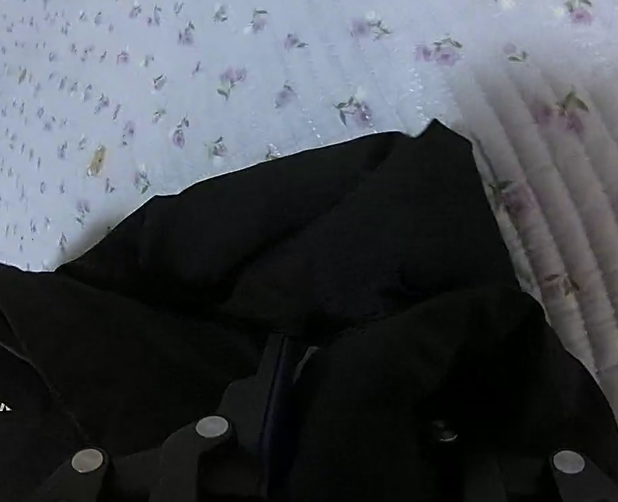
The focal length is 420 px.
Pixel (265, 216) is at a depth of 5 inches.
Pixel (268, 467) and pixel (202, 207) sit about 4 inches from each other.
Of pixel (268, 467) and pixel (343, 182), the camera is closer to pixel (268, 467).
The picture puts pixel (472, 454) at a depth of 3 inches.
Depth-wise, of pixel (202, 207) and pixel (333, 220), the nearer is pixel (333, 220).
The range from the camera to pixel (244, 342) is 6 inches.
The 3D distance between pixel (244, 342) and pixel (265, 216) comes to 2 inches.
